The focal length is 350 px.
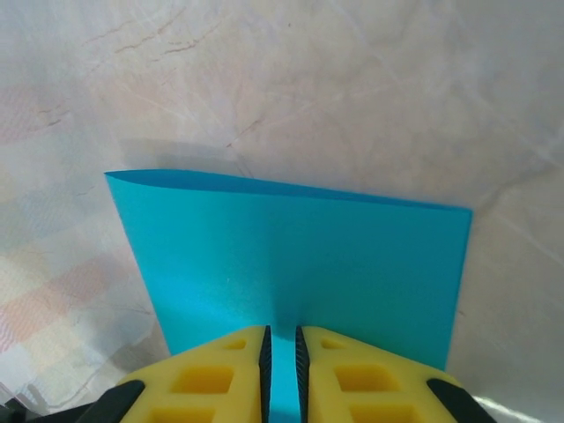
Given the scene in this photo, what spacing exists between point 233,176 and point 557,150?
63mm

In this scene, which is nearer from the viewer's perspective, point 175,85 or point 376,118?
point 376,118

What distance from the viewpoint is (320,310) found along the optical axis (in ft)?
0.278

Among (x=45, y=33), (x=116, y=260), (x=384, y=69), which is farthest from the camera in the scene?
(x=116, y=260)

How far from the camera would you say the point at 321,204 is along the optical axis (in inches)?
2.83

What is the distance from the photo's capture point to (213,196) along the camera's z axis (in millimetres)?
85

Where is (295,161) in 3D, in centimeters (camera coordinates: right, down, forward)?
(0.4, -1.1, 7.5)

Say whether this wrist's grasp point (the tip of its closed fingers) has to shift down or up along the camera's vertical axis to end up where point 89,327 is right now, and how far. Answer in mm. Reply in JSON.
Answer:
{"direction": "down", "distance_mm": 27}

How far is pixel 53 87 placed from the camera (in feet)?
0.375

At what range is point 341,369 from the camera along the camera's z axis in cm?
6.9

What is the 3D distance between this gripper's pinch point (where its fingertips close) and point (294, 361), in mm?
10

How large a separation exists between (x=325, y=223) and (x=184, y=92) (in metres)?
0.047

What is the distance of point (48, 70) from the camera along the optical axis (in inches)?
4.40

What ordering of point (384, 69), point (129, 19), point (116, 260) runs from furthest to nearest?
1. point (116, 260)
2. point (129, 19)
3. point (384, 69)

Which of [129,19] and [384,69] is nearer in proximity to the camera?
[384,69]

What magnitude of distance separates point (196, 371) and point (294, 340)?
0.106 ft

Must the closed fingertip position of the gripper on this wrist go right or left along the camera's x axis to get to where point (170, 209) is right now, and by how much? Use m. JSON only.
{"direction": "left", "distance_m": 0.031}

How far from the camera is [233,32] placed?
0.070 metres

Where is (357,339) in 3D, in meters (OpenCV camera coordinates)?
(0.019, 0.031, 0.083)

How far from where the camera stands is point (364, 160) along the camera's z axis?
0.066 metres

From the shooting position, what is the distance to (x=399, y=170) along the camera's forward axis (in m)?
0.063

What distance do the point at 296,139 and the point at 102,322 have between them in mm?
154

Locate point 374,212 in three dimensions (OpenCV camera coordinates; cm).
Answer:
(1.9, 0.0, 6.7)

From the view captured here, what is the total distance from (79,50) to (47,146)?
51 mm

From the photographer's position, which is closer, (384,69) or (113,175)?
(384,69)

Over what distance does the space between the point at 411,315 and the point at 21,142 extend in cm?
16.0

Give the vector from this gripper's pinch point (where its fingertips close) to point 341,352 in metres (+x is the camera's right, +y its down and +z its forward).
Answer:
(0.012, -0.005, -0.020)
